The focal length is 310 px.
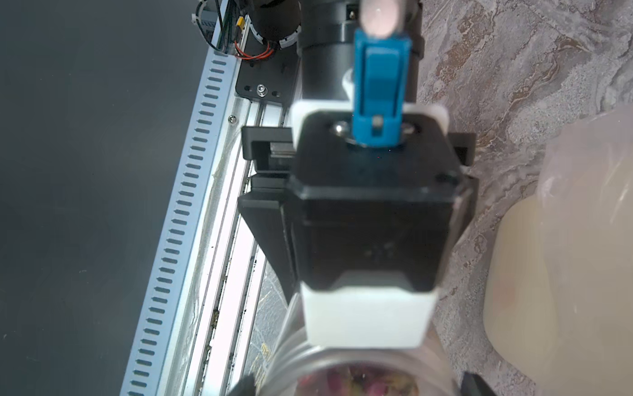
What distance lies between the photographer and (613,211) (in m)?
0.140

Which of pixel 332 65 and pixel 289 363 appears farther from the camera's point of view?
pixel 332 65

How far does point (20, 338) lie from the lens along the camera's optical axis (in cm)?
39.0

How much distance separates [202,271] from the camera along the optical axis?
38.0 cm

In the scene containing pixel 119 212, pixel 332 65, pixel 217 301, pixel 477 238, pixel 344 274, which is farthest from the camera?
pixel 119 212

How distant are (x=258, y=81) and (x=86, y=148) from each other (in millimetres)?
227

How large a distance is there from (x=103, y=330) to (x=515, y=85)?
0.580 metres

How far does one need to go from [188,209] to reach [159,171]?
59 millimetres

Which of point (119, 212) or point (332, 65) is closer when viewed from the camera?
point (332, 65)

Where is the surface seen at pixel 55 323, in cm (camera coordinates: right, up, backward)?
(-29.9, -13.8, -38.9)

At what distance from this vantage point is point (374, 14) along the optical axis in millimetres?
49

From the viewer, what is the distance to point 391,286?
2.27 inches

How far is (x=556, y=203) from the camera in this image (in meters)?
0.182

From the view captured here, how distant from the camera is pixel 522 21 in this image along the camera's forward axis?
0.395 m

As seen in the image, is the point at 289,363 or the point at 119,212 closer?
the point at 289,363

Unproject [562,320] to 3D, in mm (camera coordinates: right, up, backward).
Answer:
(145, -67, -157)

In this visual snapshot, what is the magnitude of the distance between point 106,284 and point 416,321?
428mm

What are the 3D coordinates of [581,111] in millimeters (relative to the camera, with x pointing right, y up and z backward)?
(344, 105, -362)

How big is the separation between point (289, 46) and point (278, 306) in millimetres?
305

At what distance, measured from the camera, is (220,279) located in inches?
14.90

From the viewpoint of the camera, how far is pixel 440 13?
1.347 ft

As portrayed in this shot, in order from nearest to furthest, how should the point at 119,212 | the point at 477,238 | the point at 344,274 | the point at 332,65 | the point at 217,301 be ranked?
1. the point at 344,274
2. the point at 332,65
3. the point at 477,238
4. the point at 217,301
5. the point at 119,212

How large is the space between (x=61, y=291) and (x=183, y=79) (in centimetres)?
27.9
